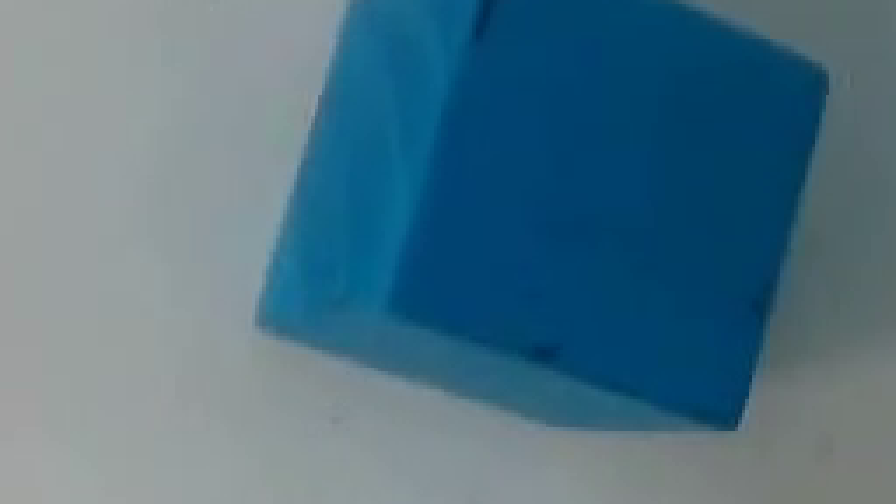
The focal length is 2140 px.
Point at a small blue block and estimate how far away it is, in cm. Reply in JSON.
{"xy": [554, 169], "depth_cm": 26.2}
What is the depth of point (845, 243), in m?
0.339
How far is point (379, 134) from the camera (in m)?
0.270
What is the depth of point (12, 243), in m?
0.277
